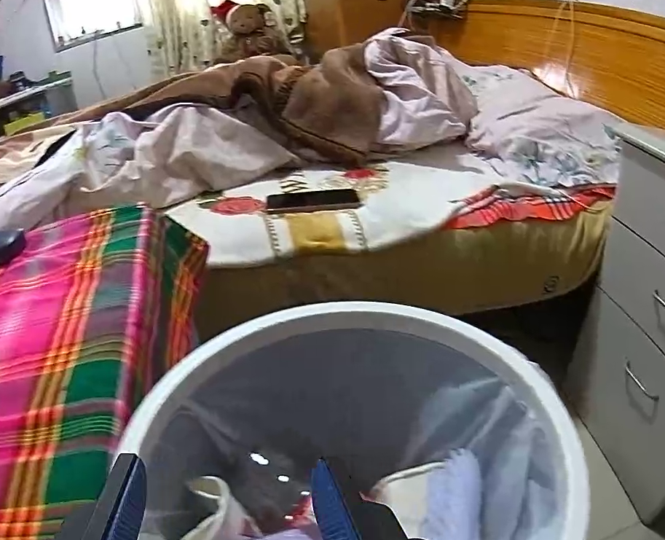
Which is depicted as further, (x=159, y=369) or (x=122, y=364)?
(x=159, y=369)

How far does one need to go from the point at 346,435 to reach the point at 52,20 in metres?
2.928

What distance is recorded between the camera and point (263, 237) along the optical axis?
66.0 centimetres

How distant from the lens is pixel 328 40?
2.078 m

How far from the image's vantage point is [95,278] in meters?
0.365

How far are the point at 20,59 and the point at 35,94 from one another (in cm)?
43.9

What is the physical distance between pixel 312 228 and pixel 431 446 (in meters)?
0.445

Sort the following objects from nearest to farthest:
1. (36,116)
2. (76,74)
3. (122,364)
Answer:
(122,364) → (36,116) → (76,74)

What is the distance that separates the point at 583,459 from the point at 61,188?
78.8 cm

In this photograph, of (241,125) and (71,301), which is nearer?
(71,301)

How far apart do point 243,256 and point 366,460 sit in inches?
15.61

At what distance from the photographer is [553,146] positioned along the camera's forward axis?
2.704 feet

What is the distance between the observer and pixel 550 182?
0.794 m

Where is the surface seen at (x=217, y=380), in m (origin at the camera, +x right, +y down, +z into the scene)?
(-0.071, 0.068, 0.265)

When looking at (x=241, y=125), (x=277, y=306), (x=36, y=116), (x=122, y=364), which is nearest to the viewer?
(x=122, y=364)

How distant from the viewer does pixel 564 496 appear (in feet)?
0.576

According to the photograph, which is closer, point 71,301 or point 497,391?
point 497,391

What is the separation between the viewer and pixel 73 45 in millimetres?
2192

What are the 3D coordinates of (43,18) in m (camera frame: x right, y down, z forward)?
(-1.587, -1.668, 2.030)

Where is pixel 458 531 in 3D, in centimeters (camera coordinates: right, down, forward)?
(7.6, 13.4, 20.7)

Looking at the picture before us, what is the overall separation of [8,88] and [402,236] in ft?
8.357

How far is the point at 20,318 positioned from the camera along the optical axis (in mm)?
320

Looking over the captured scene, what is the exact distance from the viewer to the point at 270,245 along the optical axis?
652 millimetres
